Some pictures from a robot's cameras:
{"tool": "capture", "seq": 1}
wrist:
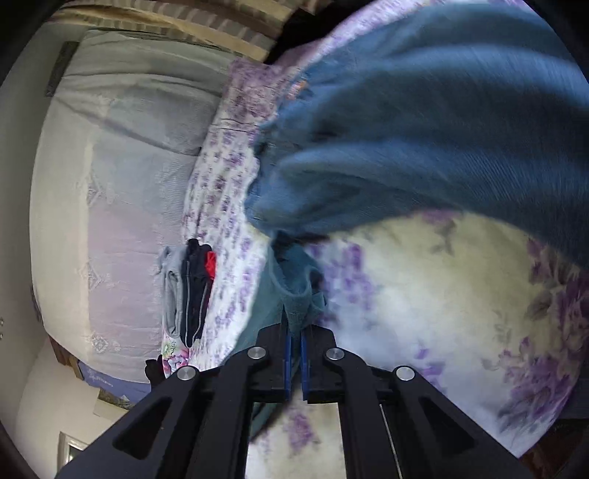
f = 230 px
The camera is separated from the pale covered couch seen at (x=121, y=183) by 27.2 in.
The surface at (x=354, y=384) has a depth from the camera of 2.3 in.
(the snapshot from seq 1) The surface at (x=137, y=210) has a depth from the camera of 30.1 in.
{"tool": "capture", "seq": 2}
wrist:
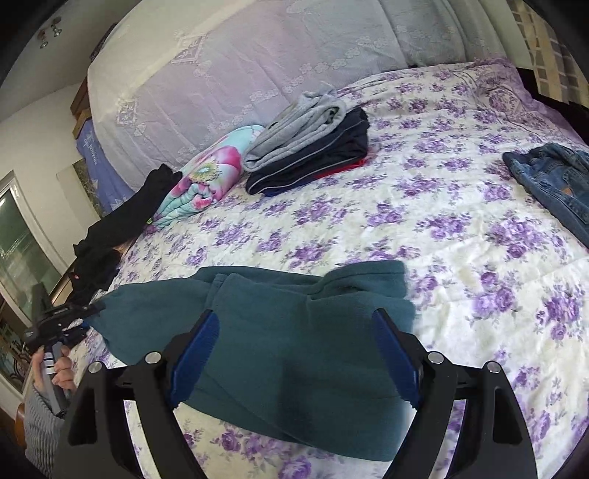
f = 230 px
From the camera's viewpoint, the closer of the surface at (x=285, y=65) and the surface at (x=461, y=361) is the surface at (x=461, y=361).
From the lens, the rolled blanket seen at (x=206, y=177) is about 20.6 in away.
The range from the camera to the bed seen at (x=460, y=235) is 7.1 in.
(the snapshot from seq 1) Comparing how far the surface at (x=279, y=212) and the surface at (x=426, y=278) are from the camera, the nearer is the surface at (x=426, y=278).
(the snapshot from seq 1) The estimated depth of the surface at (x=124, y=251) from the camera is 32.5 in.
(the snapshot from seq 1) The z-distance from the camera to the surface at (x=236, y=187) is 25.2 in.
